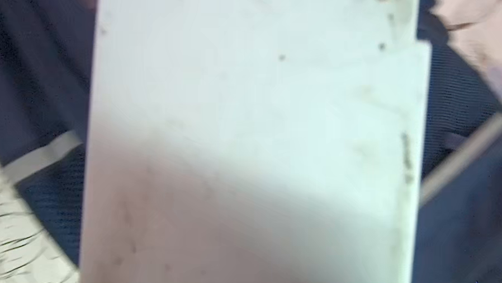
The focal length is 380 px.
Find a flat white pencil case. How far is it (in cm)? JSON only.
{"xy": [252, 147], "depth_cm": 6.9}
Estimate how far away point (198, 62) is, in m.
0.069
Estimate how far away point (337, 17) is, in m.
0.069
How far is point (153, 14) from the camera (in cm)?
6.9
